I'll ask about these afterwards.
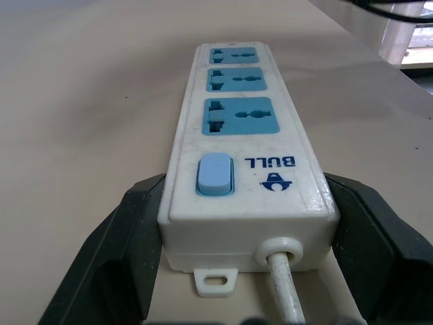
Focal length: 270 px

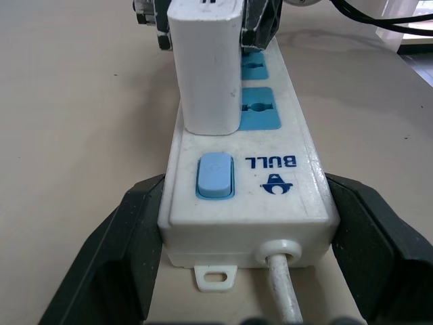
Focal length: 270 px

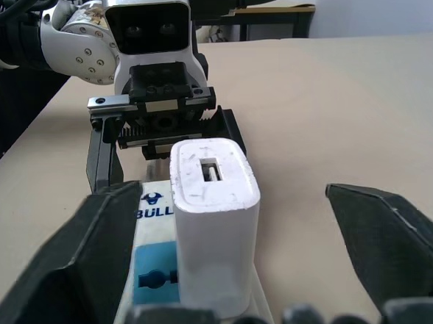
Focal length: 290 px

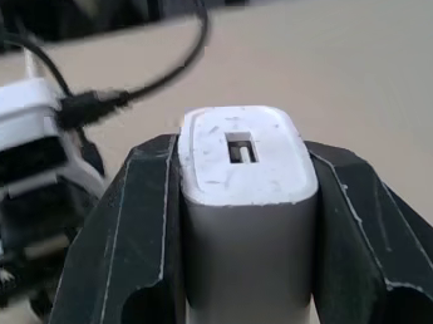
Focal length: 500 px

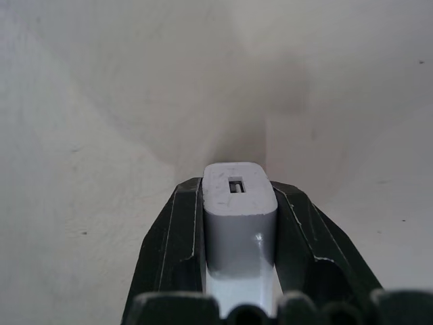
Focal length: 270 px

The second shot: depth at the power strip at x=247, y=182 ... 9.1 cm
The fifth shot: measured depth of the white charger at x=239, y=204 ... 7.8 cm
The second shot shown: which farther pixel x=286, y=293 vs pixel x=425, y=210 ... pixel x=425, y=210
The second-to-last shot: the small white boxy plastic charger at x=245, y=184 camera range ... 7.8 cm
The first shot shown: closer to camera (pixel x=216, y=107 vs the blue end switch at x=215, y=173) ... the blue end switch at x=215, y=173
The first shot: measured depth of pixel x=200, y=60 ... 18.1 cm
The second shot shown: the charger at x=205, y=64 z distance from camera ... 8.4 cm
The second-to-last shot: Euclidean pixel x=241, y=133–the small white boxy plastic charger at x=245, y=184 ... 1.4 cm
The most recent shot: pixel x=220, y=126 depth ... 10.3 cm
